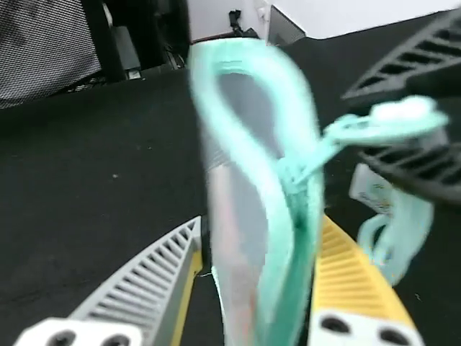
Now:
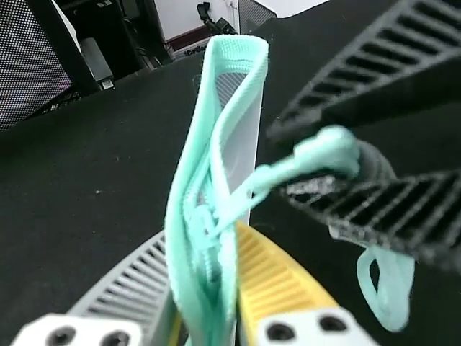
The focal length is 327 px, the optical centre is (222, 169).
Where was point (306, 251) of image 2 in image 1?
hidden
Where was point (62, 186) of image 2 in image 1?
[79, 165]
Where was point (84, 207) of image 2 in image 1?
[98, 189]
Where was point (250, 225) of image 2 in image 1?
hidden
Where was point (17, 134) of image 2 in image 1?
[42, 108]
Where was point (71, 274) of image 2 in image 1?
[77, 252]
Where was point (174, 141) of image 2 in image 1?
[195, 140]
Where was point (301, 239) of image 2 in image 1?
hidden
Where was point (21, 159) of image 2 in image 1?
[43, 133]
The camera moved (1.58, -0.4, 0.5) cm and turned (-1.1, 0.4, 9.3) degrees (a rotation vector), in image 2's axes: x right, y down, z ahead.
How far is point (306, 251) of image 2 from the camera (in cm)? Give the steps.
Same point in image 1: hidden, so can't triangulate
Depth ~ 29.7 cm
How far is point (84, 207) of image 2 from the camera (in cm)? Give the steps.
Same point in image 1: (98, 189)
Lens distortion: small
Without the rotation = (98, 189) rotated by (1.1, -0.4, -9.3) degrees = (100, 203)
Parallax in x = 100 - 84 = 16 px
Pixels from centre = 100 - 222 = -122 px
Depth = (focal length * move right - pixels from centre * move ahead) / parallax = (327 * 1.58 - (-122) * 0.5) / 16 = (516.66 - (-61)) / 16 = 577.66 / 16 = 36.1 cm
